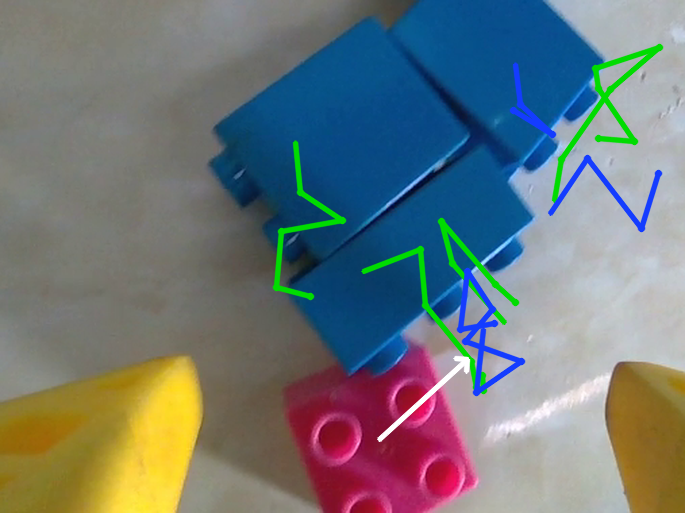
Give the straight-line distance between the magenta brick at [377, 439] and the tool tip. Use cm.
About 2.0 cm.
